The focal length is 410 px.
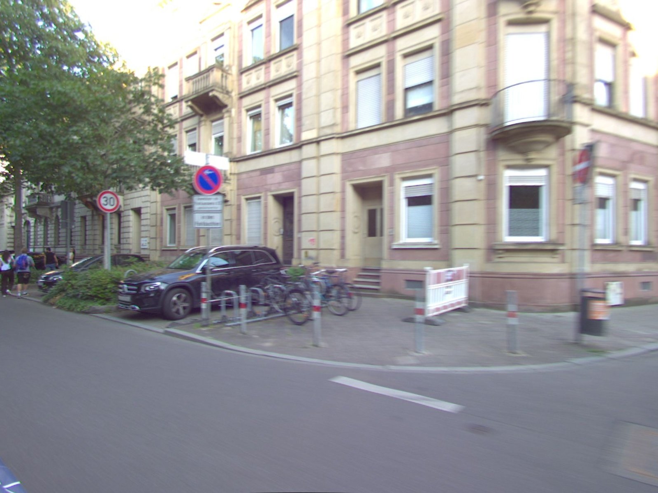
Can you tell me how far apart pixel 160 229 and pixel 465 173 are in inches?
611

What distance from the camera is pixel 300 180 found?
1452 centimetres

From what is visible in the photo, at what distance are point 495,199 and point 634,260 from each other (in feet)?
16.1

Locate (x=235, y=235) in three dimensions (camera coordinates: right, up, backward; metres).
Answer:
(-3.85, 0.44, -16.76)

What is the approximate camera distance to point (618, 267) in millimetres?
11515

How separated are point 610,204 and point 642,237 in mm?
1882

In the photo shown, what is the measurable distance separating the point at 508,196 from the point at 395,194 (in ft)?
9.84

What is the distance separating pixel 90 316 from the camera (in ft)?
32.4

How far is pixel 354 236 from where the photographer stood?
13393 mm

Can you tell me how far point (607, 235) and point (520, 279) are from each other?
3.77 metres

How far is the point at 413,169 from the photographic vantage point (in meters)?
11.8

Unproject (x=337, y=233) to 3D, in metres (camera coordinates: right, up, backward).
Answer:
(0.24, 0.41, -13.42)

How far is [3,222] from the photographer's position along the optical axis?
39605 millimetres

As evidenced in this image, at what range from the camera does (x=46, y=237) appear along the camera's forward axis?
3213cm

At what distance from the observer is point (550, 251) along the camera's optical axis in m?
10.3

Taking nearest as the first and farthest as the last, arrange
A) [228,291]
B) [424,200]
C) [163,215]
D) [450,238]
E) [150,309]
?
[228,291] < [150,309] < [450,238] < [424,200] < [163,215]

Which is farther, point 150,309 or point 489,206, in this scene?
point 489,206

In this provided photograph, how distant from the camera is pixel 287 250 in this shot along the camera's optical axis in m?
15.8

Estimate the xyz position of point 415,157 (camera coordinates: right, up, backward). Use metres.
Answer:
(2.44, 2.46, -11.77)

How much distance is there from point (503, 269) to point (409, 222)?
116 inches

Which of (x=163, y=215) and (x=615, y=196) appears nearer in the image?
(x=615, y=196)

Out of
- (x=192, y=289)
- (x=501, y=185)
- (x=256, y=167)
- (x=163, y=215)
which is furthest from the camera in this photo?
(x=163, y=215)

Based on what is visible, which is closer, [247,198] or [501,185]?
[501,185]
